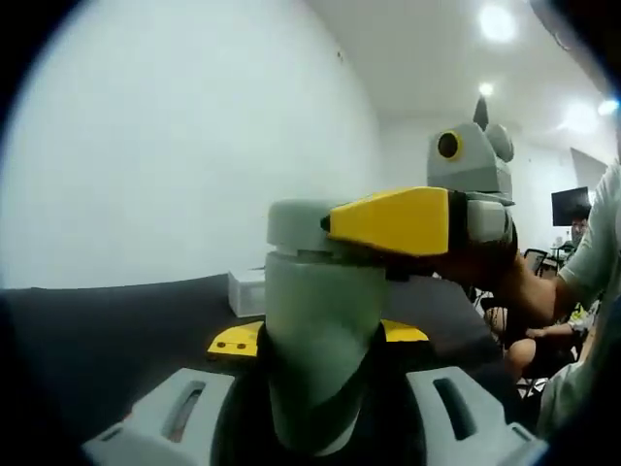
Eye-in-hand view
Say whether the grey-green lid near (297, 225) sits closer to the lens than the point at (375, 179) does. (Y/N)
Y

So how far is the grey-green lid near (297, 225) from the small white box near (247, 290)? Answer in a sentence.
The vector from the grey-green lid near (297, 225) to the small white box near (247, 290) has a length of 26.5cm.

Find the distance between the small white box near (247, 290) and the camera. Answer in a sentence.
The camera's distance to the small white box near (247, 290) comes out to 30.7cm.

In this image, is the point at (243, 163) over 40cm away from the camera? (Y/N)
Y

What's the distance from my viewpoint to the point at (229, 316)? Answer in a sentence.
The camera's distance to the point at (229, 316) comes out to 30.2cm.

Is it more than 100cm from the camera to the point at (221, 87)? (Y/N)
N

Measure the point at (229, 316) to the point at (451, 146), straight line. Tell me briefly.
Straight-line distance, the point at (229, 316) to the point at (451, 146): 37.3cm.

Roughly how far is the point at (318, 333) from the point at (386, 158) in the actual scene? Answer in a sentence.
Taking depth into account, the point at (318, 333) and the point at (386, 158) are 260.7cm apart.

